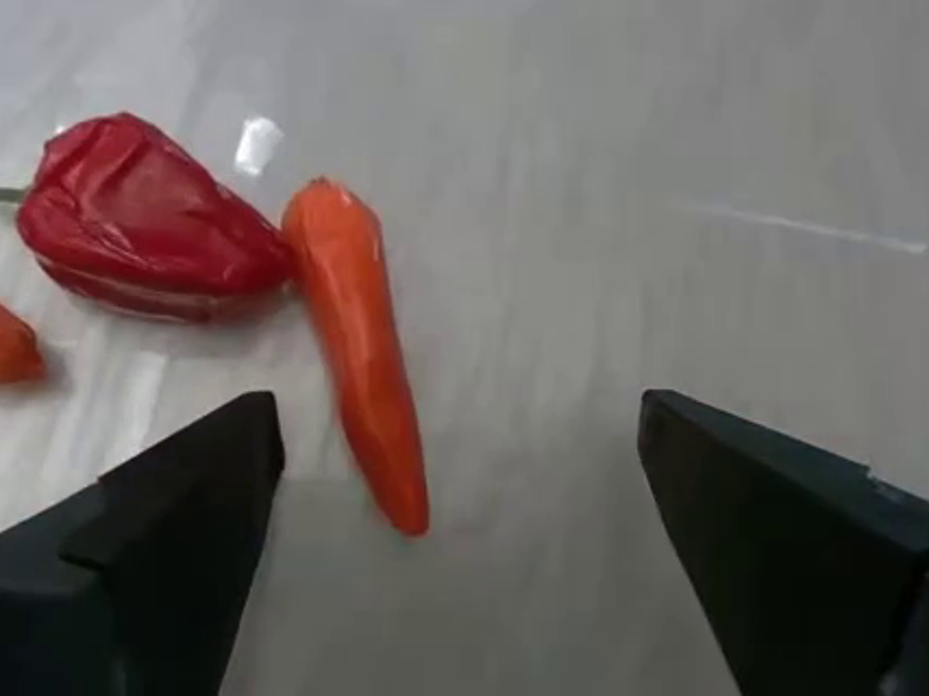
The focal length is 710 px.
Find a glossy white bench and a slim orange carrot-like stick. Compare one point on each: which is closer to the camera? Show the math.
Glossy white bench: at (732, 109), depth ≈ 12.7 cm
Slim orange carrot-like stick: at (357, 349), depth ≈ 9.6 cm
Compare the depths: 9.6 < 12.7
Closer: slim orange carrot-like stick
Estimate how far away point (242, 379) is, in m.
0.10
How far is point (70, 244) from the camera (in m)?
0.09
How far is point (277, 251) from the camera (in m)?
0.10
